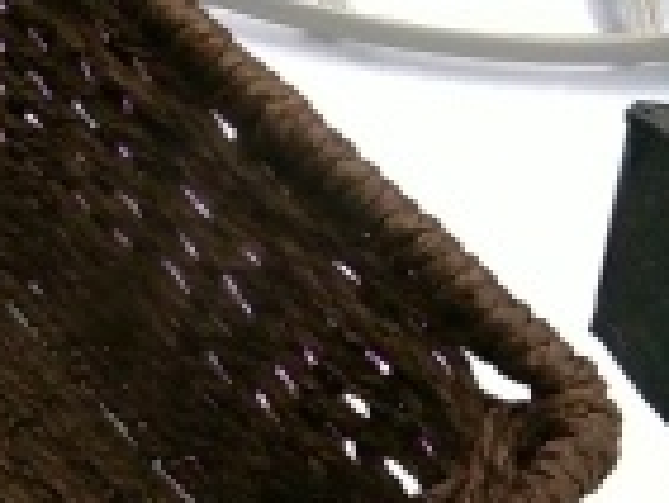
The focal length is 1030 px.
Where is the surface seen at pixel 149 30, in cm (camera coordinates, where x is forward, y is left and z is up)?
(14.9, 2.7, 3.2)

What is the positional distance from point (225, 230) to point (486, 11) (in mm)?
220

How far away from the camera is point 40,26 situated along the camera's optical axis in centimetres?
17.3

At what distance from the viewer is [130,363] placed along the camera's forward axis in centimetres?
21.3

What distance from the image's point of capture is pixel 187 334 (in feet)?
0.616

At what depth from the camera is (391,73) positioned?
0.326 meters

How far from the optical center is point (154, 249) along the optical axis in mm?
182

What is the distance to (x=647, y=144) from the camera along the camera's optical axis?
4.34 inches

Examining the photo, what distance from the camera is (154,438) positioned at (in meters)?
0.223

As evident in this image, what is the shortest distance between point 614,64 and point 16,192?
0.712 feet

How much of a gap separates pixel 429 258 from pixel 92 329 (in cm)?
11.1

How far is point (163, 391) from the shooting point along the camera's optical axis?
0.683ft

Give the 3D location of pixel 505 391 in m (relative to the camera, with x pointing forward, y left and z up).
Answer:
(0.152, -0.024, -0.020)

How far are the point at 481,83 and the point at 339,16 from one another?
0.050 metres

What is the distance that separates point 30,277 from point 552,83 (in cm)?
18.8

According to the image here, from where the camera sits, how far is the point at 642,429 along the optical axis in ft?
0.903

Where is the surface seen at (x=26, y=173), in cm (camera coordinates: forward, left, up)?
(20.5, 6.3, 1.6)

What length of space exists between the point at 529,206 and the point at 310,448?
6.08 inches
